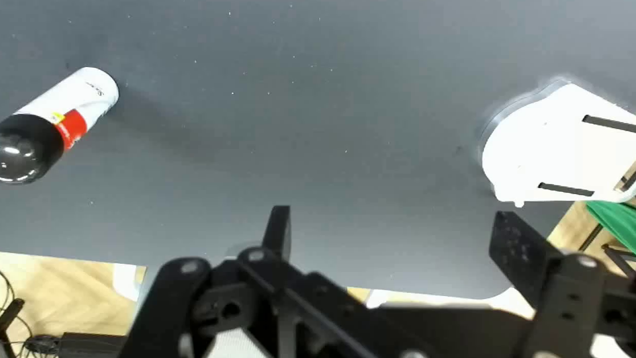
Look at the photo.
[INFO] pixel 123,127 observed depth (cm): 50.3
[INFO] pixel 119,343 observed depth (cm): 200.8
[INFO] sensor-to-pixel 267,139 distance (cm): 52.4
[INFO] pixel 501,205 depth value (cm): 62.1
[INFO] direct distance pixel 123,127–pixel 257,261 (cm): 46.9
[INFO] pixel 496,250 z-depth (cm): 15.6
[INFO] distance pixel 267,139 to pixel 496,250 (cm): 40.5
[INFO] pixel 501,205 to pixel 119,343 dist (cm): 211.0
